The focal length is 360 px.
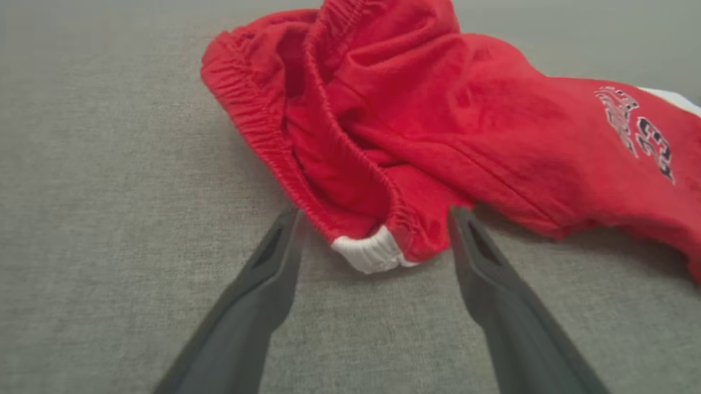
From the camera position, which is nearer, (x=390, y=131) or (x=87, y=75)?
(x=390, y=131)

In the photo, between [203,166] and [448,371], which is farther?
[203,166]

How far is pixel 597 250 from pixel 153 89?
0.25 m

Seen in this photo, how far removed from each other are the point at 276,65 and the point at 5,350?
132mm

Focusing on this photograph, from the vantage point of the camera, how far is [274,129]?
14.5 cm

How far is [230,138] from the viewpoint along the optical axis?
185 mm

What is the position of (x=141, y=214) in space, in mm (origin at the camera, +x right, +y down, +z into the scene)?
(-83, 7, 150)

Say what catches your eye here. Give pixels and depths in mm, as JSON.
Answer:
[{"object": "garment", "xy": [441, 125], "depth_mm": 159}]

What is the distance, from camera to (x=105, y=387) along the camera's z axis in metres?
0.11

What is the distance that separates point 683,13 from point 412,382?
96.8cm

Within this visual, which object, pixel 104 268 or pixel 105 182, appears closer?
pixel 104 268

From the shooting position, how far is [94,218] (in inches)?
5.74

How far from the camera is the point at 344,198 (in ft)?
0.48

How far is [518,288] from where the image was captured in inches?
2.86

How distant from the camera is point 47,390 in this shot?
109 mm

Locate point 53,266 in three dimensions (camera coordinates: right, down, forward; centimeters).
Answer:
(-10.4, 2.4, 13.2)

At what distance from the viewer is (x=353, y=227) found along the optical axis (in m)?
0.14

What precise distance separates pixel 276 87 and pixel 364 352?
11.0 cm
